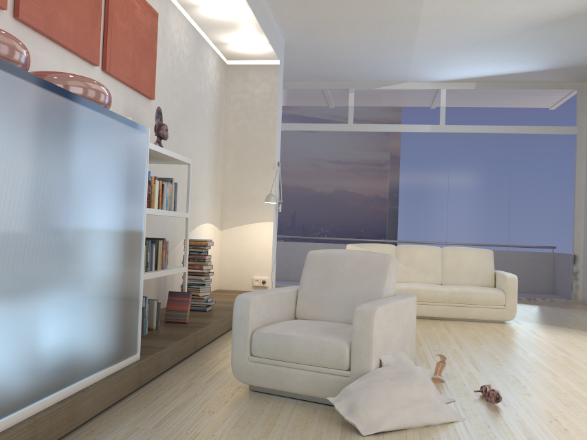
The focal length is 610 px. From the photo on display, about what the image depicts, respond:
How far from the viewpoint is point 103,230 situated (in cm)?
310

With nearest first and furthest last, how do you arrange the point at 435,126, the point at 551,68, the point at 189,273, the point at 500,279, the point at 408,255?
the point at 189,273, the point at 500,279, the point at 408,255, the point at 551,68, the point at 435,126

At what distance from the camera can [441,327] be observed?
21.7 ft

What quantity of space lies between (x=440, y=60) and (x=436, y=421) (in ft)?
22.6

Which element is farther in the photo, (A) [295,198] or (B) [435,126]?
(A) [295,198]

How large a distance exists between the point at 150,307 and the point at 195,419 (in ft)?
5.76

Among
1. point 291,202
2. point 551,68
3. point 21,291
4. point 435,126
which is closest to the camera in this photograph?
point 21,291

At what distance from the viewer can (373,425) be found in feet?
9.80

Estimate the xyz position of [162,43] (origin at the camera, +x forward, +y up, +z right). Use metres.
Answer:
(5.73, 1.67, -1.24)

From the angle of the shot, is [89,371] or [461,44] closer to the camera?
[89,371]

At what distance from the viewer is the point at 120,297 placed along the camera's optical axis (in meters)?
3.35

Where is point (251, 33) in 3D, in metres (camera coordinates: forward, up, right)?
(7.02, 2.15, -0.49)

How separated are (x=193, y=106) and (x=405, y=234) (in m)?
4.92

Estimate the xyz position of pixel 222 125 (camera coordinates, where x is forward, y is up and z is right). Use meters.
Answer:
(8.01, 1.25, -0.94)

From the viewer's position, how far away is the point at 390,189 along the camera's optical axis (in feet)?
34.1

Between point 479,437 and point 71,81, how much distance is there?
269 centimetres

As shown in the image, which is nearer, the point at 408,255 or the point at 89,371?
the point at 89,371

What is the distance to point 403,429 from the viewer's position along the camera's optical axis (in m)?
3.05

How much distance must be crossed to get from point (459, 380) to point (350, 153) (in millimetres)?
12873

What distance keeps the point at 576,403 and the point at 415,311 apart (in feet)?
3.54

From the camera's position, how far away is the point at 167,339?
14.3ft

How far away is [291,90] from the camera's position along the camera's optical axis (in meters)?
10.9

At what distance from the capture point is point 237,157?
8.10 meters
